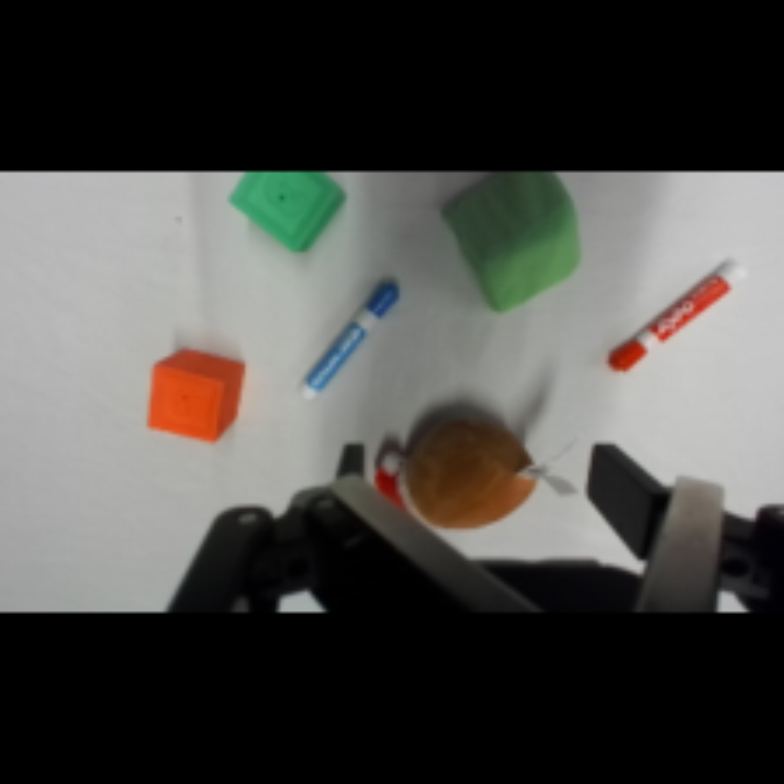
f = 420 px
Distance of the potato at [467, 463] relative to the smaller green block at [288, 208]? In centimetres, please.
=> 22.9cm
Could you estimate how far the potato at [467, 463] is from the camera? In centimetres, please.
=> 33.2cm
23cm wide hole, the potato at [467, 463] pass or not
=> Yes
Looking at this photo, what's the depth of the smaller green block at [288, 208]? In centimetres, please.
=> 29.6cm
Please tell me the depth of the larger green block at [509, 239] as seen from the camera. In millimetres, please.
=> 318mm
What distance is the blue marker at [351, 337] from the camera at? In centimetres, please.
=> 35.5cm
